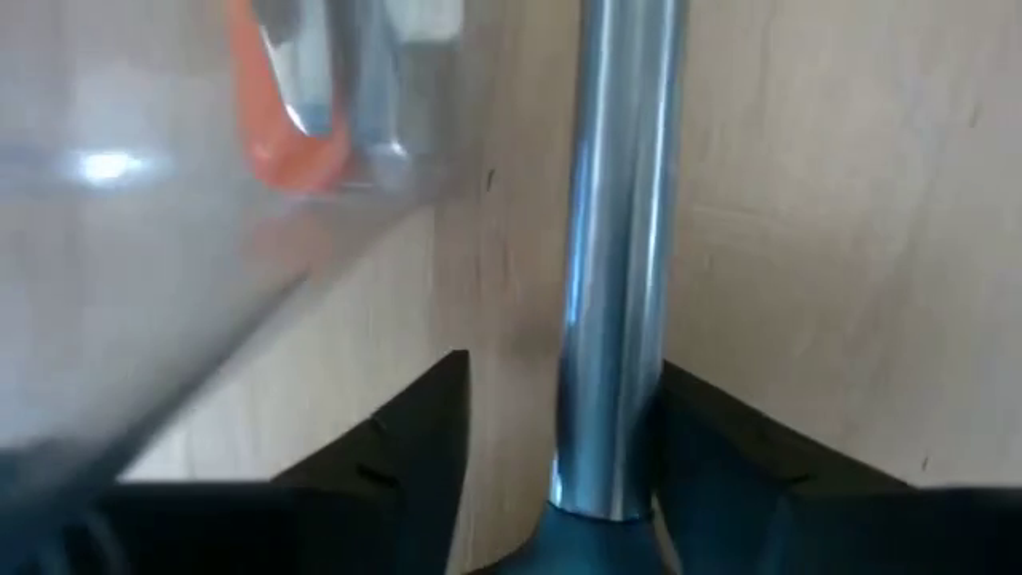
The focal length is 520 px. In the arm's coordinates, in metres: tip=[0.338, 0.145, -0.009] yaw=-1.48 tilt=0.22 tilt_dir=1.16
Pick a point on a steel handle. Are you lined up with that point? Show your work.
Steel handle: at (615, 254)
Where the gripper would land: (559, 374)
Offset right in the image ~ 0.011 m
Offset up in the image ~ 0.029 m
Image right, in the arm's axes = (cos(yaw), sin(yaw)) = (cos(-1.48), sin(-1.48)) = (0.091, -0.996)
Image up, in the arm's axes = (-sin(yaw), cos(yaw)) = (0.996, 0.091)
Move = offset right * image right + offset up * image up = 0.011 * (0.091, -0.996) + 0.029 * (0.996, 0.091) = (0.030, -0.008) m
New position = tip + move = (0.338, 0.145) + (0.030, -0.008) = (0.368, 0.137) m
Distance to move = sqrt(0.030**2 + (-0.008)**2) = 0.031 m
Lined up (within 0.02 m)? 0.031 >= 0.02, so no
